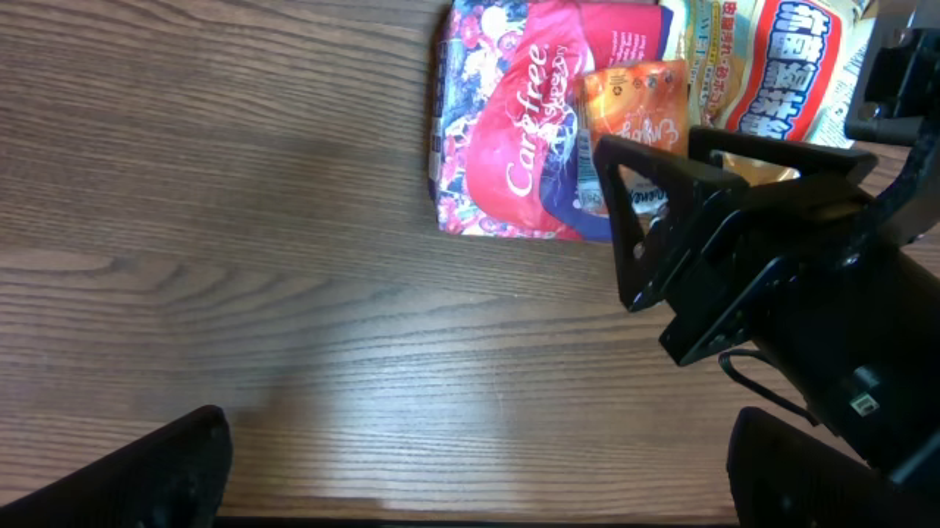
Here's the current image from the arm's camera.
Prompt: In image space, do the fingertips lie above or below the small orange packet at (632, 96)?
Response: Below

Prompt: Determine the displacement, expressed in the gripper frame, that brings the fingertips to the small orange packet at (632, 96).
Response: Right: 79 millimeters, up: 44 millimeters and forward: 175 millimeters

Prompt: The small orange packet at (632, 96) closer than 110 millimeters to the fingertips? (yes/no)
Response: No

